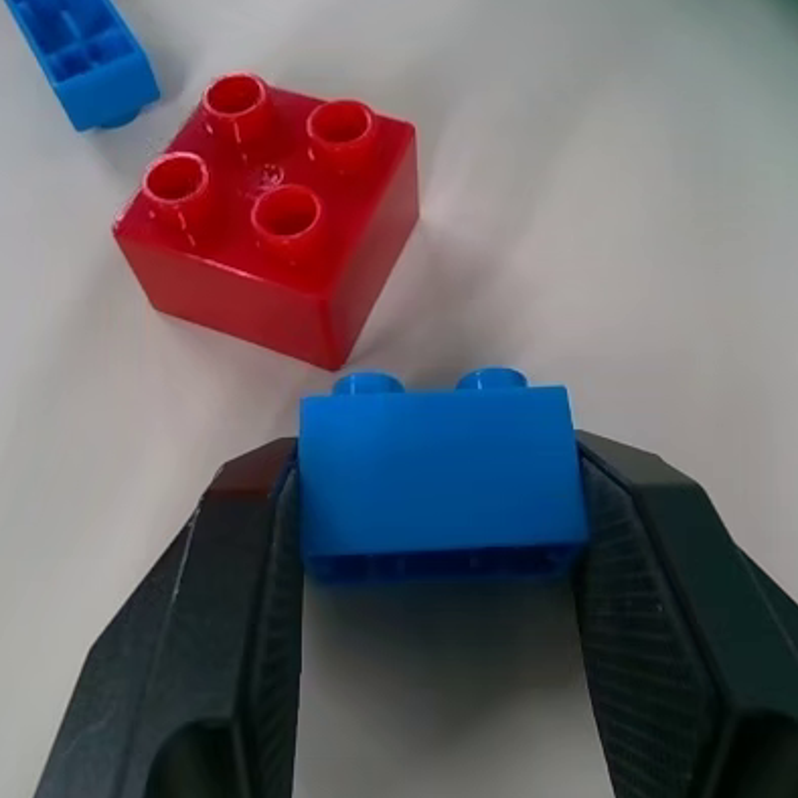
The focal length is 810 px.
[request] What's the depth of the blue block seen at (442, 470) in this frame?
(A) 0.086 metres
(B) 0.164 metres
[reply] A
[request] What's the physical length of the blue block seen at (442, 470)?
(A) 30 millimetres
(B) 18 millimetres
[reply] A
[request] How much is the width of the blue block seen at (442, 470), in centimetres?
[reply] 2.1 centimetres
